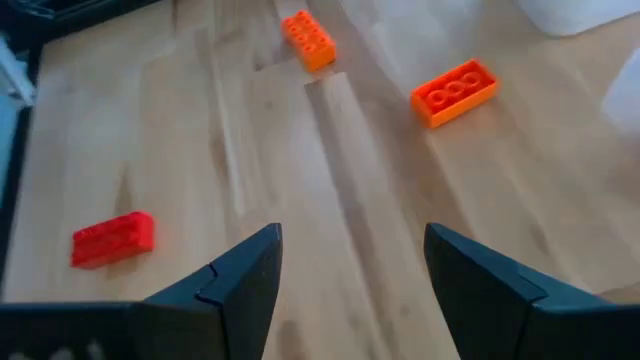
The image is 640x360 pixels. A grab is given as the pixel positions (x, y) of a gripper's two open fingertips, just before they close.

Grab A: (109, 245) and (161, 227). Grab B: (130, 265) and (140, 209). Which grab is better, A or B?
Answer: B

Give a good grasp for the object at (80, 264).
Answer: [[121, 206], [122, 282]]

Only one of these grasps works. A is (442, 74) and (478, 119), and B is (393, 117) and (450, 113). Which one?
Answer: A

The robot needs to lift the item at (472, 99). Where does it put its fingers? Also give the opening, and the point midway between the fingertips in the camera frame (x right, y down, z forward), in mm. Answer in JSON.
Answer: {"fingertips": [[424, 70], [485, 130]], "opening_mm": 81, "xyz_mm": [110, -71, 282]}

